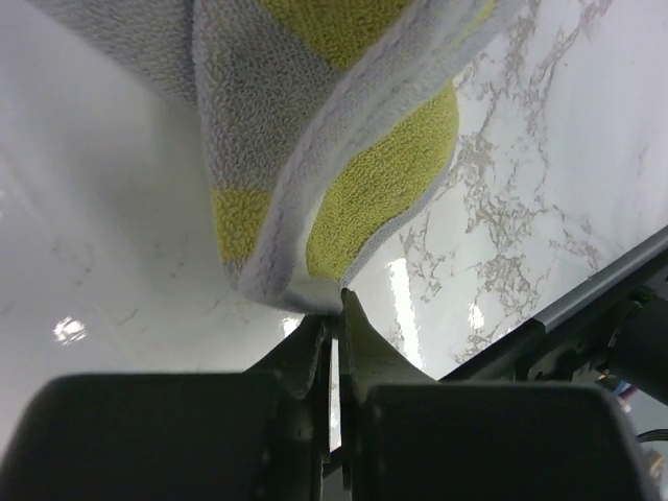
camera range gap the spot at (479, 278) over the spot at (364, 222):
2 in
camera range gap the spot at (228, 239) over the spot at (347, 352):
1 in
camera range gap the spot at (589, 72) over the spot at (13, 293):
3 in
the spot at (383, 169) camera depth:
6 in
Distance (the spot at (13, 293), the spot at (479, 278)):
7 in
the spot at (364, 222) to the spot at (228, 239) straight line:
2 in
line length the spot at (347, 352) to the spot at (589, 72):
7 in
